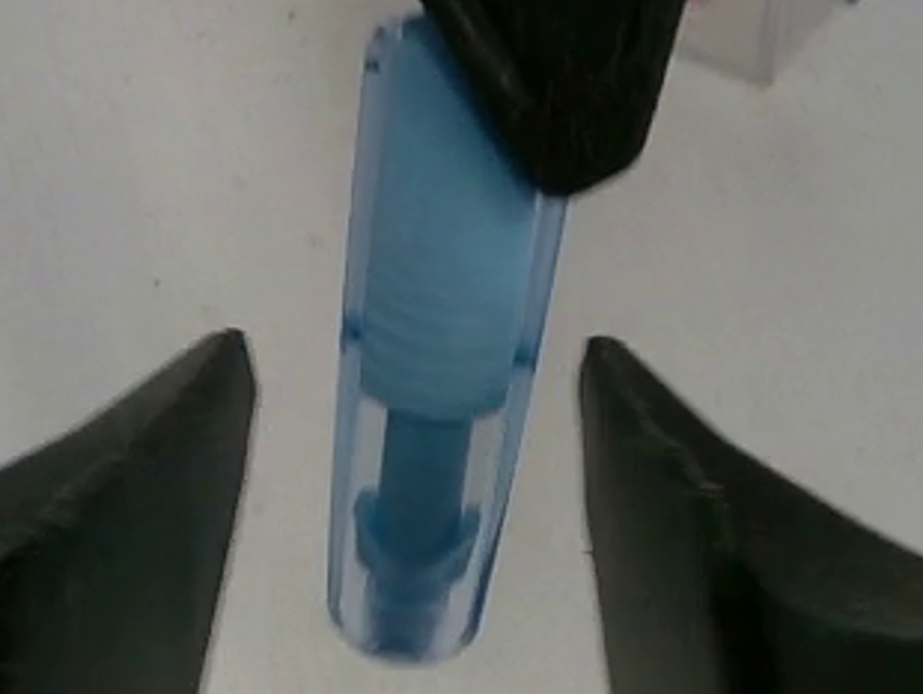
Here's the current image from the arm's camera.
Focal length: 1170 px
> Report the depth value at the blue marker. In centimetres, please. Just the number.
13.4
> Can the hand, opened 1 cm, get around the blue marker? Reply YES or NO.
NO.
